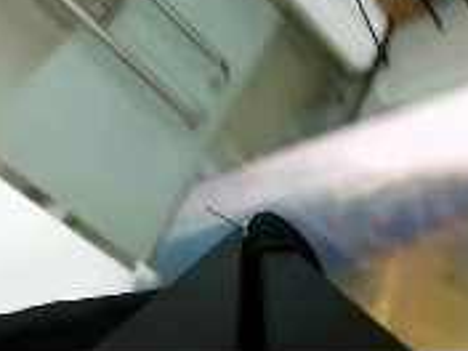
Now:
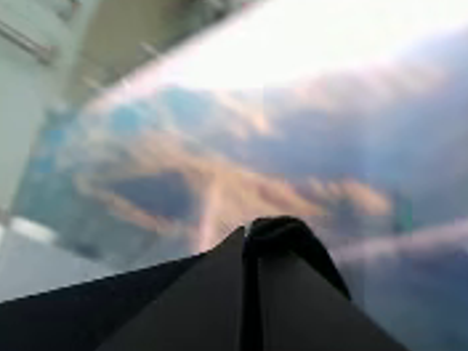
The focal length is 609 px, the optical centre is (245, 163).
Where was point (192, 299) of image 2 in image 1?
on the gripper
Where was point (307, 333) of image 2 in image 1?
on the gripper
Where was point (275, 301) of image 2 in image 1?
on the gripper
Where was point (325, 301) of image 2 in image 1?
on the gripper
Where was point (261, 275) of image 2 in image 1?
on the gripper
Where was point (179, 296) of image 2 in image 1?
on the gripper
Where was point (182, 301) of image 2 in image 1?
on the gripper
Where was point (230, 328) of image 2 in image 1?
on the gripper
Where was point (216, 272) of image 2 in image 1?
on the gripper
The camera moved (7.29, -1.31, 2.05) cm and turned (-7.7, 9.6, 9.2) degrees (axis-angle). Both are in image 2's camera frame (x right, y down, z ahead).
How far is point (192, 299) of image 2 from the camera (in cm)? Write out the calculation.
Match in image 1: it moves with the camera, so can't triangulate
Estimated depth ≈ 14.2 cm
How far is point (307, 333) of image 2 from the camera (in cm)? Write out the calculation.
Match in image 1: it moves with the camera, so can't triangulate
Estimated depth ≈ 13.3 cm
